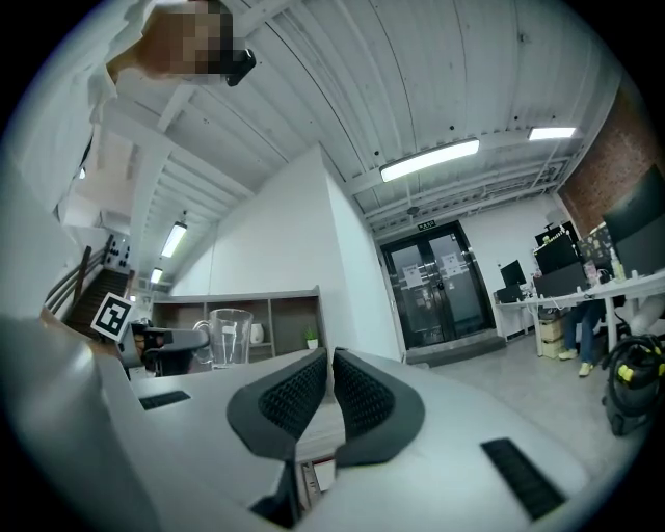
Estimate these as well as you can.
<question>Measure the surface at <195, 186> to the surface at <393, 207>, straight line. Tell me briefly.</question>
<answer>Straight line: 9.5 ft.</answer>
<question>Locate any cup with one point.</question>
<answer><230, 336></answer>
